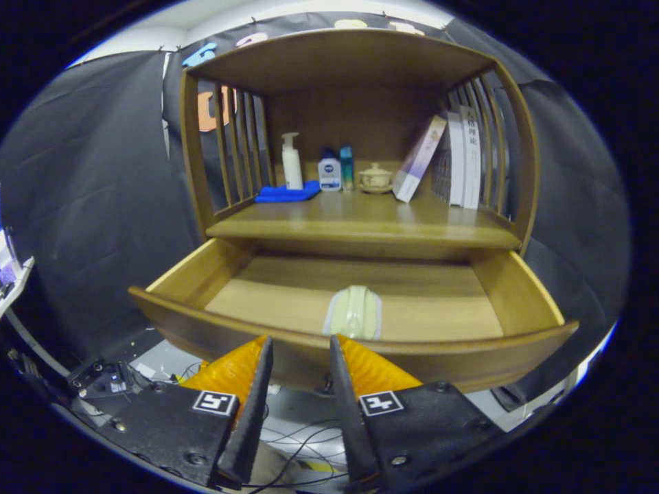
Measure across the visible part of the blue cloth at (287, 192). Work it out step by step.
Real size ≈ 16.0 cm
Opposite edges: (255, 197), (319, 189)
Apparent size = √((319 - 255)² + (197 - 189)²) = 64 px
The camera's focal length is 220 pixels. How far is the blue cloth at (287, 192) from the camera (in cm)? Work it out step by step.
Distance from the camera = focal length · real size / apparent size = 220 · 16.0 / 64 = 55.0 cm
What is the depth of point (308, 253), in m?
0.491
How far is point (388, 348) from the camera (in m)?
0.134
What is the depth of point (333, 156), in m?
0.533
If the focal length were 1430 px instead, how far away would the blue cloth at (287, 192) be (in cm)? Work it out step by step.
Distance from the camera = focal length · real size / apparent size = 1430 · 16.0 / 64 = 357.5 cm
